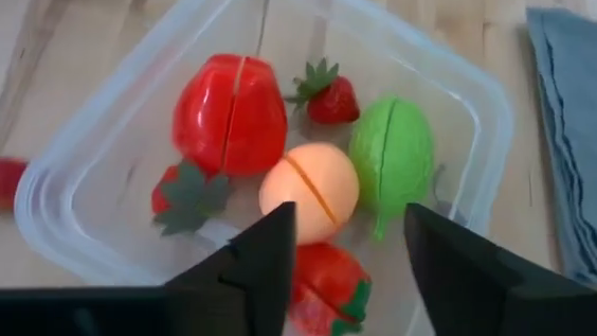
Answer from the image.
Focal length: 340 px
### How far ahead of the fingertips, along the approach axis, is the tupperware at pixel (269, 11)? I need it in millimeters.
168

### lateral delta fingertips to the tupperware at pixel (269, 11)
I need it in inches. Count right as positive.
-2

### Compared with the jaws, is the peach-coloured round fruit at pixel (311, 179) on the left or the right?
left

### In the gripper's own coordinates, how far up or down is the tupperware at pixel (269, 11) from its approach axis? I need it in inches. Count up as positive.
3

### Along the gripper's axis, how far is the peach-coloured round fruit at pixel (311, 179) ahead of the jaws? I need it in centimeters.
5

